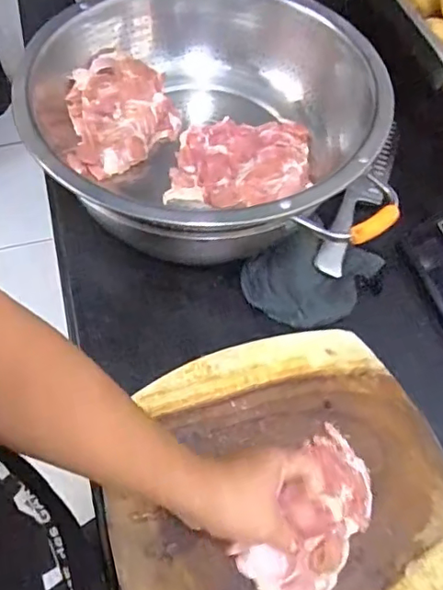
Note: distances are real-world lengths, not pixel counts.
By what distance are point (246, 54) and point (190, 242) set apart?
0.955 feet

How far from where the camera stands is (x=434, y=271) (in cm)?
61.1

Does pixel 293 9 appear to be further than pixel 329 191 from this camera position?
Yes

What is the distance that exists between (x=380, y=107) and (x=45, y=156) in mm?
323

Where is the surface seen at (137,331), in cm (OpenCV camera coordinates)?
(-9.8, 3.9, 63.2)

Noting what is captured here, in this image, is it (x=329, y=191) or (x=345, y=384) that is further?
(x=345, y=384)

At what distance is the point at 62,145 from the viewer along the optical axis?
1.971 feet

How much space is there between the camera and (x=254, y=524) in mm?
424

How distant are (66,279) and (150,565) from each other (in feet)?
0.998

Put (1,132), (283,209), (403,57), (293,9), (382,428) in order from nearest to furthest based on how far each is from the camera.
(283,209) < (382,428) < (293,9) < (403,57) < (1,132)

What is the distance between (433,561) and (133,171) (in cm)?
47.3

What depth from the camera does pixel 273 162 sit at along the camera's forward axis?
622 mm

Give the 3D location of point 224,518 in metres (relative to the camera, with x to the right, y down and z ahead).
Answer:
(0.001, 0.160, 0.421)

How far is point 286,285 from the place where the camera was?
24.00 inches

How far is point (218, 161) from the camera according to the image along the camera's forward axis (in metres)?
0.593

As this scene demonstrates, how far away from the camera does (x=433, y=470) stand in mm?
518

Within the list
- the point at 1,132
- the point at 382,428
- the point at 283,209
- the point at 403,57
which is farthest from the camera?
the point at 1,132

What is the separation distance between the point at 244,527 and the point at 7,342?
0.745 feet

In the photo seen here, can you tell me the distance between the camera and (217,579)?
47.2 centimetres

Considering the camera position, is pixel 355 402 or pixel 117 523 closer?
pixel 117 523

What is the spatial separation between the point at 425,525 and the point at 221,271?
298 mm

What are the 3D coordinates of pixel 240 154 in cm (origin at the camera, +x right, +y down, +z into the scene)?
(2.1, -16.5, 62.0)

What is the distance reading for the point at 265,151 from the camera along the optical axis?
24.82 inches
